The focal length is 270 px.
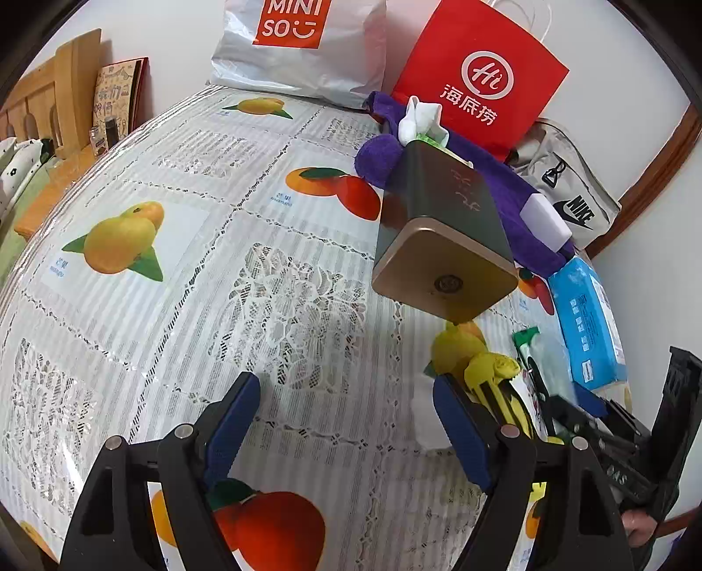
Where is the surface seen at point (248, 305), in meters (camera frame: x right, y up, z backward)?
(-0.053, 0.000, -0.138)

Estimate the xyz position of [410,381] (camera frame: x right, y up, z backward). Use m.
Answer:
(0.037, -0.045, -0.150)

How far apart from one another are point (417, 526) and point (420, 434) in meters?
0.06

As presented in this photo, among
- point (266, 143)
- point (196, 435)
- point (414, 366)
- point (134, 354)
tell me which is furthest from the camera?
point (266, 143)

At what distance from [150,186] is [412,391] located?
0.23 metres

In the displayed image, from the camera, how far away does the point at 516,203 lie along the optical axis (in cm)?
36.0

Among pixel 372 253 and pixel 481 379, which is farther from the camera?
pixel 372 253

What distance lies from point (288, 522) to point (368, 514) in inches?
1.58

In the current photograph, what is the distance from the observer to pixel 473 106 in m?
0.30

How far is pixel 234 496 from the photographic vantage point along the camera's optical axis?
0.09m

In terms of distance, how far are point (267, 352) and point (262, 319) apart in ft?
0.06

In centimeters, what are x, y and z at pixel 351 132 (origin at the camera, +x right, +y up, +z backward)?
(0.6, 21.1, -28.1)

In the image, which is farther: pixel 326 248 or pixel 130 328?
pixel 326 248

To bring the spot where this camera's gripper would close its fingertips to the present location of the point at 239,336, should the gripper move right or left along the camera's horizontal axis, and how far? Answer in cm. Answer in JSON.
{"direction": "left", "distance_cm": 5.4}

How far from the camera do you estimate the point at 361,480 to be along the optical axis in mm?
114

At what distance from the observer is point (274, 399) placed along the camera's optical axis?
0.12 m

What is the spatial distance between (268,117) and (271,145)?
0.07 metres

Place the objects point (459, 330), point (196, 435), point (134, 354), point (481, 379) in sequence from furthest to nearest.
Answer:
point (459, 330) > point (481, 379) > point (134, 354) > point (196, 435)

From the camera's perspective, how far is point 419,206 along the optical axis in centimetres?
13.5

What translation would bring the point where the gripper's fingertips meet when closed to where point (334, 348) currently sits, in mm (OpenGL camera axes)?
(-6, 11, -14)

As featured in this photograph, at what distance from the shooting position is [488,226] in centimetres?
14.9

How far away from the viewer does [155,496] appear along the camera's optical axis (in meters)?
0.07

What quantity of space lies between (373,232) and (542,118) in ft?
1.53

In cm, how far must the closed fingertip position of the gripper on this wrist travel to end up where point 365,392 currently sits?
1.7

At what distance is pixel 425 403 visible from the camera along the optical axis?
14.6cm

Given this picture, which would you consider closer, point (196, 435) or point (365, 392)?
point (196, 435)

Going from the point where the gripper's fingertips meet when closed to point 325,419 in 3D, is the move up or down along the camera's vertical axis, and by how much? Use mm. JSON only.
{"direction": "down", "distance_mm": 21}
